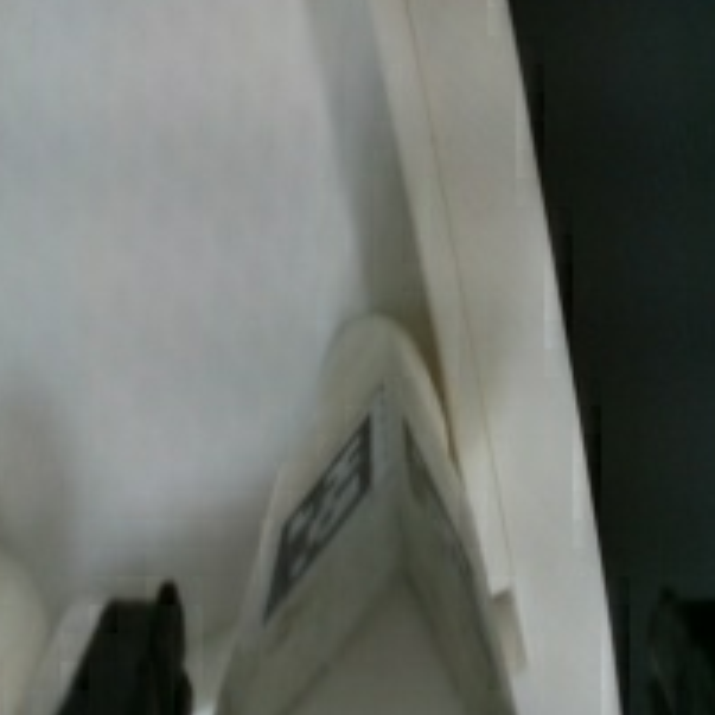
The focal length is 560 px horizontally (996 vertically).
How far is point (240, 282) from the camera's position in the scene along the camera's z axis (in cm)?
15.2

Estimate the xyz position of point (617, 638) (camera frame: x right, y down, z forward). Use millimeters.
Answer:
(76, 46, 163)

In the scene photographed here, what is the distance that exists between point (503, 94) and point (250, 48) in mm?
65

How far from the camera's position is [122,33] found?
145 mm

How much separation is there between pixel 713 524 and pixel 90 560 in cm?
17.6

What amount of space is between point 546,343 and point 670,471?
0.058 meters

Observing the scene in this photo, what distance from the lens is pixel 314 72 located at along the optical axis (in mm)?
146

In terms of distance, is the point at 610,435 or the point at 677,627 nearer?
the point at 677,627

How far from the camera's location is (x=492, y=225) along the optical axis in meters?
0.126

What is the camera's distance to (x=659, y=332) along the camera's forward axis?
0.506 feet

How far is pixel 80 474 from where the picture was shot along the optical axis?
15.7 cm

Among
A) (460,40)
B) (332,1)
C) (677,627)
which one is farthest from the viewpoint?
(332,1)

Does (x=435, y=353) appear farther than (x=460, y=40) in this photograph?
Yes

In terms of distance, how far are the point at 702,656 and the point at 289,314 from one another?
10.6 centimetres

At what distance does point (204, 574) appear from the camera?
15.9cm

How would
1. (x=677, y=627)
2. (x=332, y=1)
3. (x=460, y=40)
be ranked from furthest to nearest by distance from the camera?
(x=332, y=1)
(x=460, y=40)
(x=677, y=627)

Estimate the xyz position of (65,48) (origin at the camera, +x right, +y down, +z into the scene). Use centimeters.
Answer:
(-7.4, -4.4, 14.6)

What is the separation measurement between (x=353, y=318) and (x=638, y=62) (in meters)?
0.085

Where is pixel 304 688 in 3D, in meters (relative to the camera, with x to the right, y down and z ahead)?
(-0.006, 0.022, 0.068)

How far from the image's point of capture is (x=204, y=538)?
158 mm

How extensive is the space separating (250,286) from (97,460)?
50mm

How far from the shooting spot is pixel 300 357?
6.04 inches

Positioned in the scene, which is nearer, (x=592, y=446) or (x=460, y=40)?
(x=460, y=40)
